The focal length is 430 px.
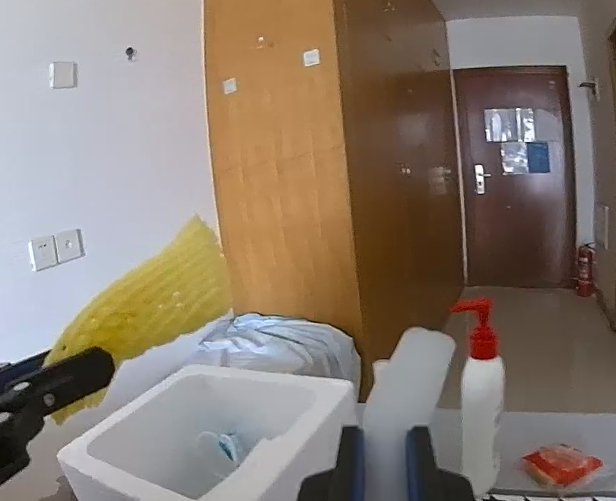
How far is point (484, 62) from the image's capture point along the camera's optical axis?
3316 mm

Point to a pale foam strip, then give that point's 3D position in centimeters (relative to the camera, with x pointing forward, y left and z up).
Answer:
[408, 412], at (12.0, -3.0, -4.9)

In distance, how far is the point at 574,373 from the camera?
185.2 centimetres

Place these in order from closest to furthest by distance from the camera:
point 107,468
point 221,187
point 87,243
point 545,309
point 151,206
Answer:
point 107,468, point 87,243, point 151,206, point 221,187, point 545,309

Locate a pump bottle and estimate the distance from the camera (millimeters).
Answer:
[481, 391], 333 millimeters

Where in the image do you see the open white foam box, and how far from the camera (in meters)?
(217,454), 0.342 meters

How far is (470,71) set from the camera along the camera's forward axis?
3.39 metres

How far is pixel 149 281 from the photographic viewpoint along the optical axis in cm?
18.1

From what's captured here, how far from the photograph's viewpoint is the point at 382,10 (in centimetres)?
183.0

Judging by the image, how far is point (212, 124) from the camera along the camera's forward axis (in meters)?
1.67

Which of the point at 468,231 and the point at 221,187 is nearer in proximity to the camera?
the point at 221,187

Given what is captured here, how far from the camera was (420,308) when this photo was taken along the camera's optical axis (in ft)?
7.45

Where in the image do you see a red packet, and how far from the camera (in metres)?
[562,464], 0.327 metres

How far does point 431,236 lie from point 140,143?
178.3cm

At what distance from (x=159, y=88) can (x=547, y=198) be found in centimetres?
317.3

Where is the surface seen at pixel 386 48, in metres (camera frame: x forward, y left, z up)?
(1.873, -0.334, 0.988)

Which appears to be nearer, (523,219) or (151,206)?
(151,206)

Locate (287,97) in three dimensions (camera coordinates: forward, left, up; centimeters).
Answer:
(149.6, 9.2, 56.3)

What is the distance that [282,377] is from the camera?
340 millimetres

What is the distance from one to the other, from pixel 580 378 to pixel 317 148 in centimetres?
171.7

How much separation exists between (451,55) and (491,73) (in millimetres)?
398
